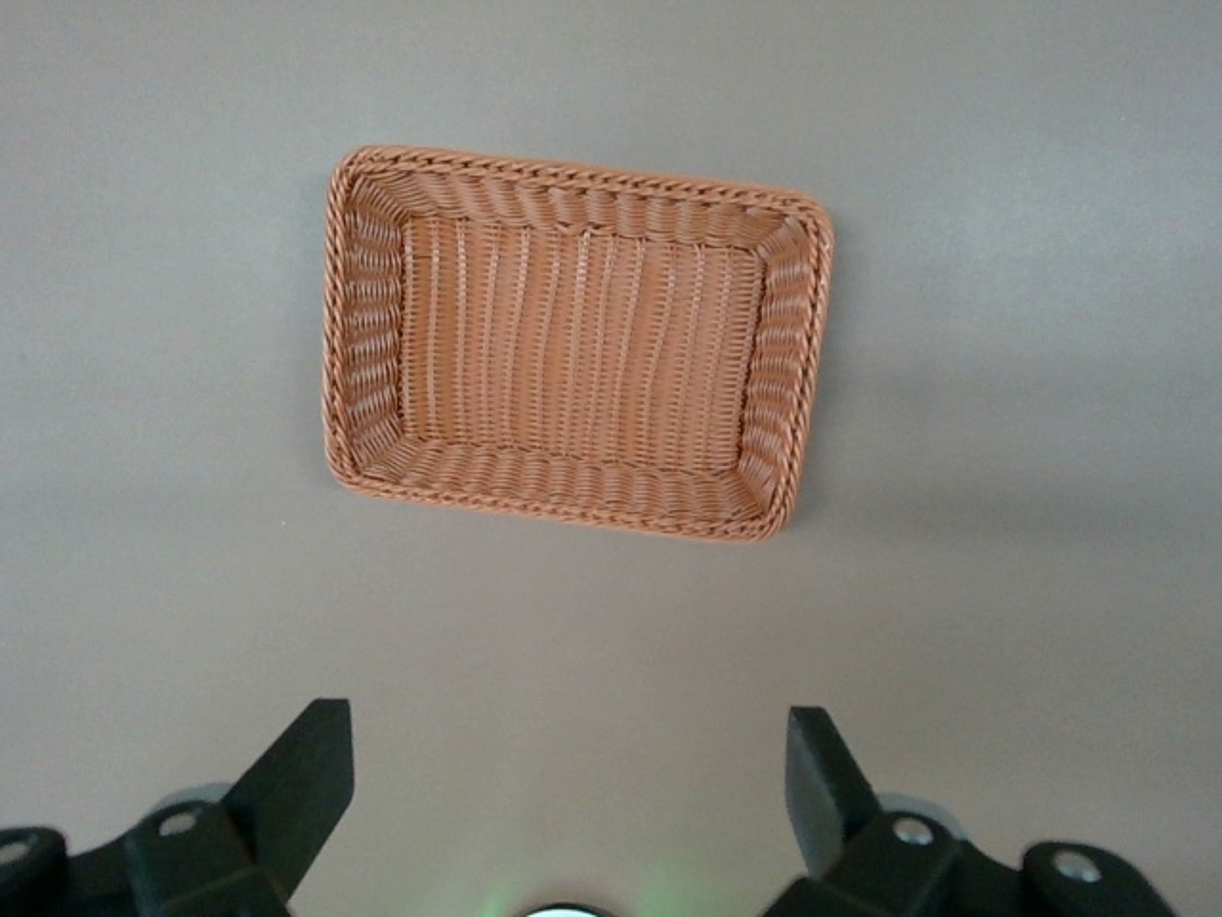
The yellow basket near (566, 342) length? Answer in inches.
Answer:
It's about 13.5 inches long.
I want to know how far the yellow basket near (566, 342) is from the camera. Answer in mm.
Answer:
Approximately 571 millimetres.
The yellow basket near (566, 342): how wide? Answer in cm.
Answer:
I'd put it at 24.3 centimetres.
